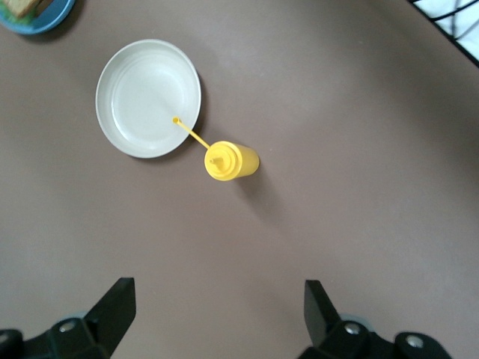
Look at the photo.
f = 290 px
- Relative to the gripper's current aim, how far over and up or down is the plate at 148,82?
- 150 millimetres left, 192 millimetres up.
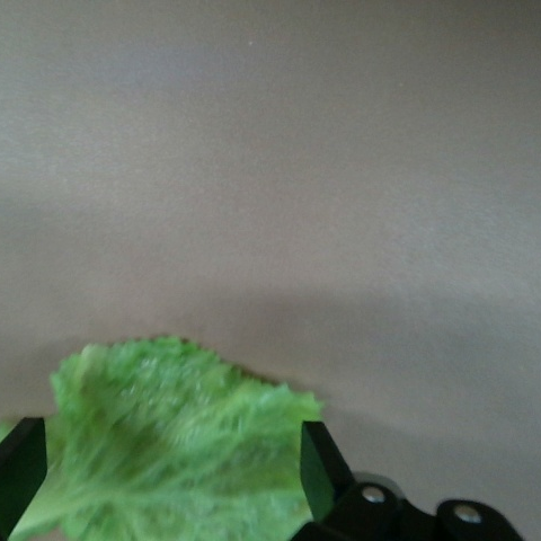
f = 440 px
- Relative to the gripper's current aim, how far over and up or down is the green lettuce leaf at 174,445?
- 1 millimetre left, 5 millimetres down.
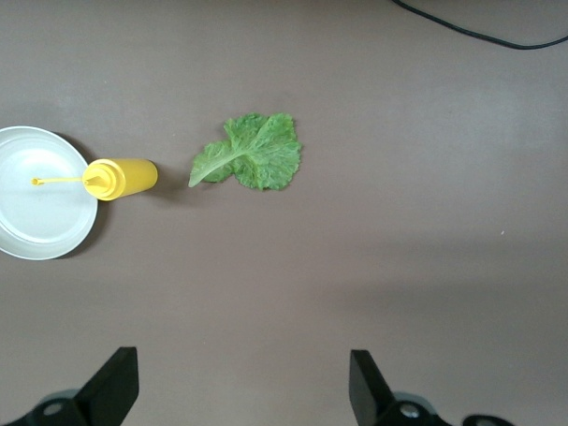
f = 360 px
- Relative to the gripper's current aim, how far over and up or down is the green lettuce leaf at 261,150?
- 1 millimetre right, 127 millimetres up.
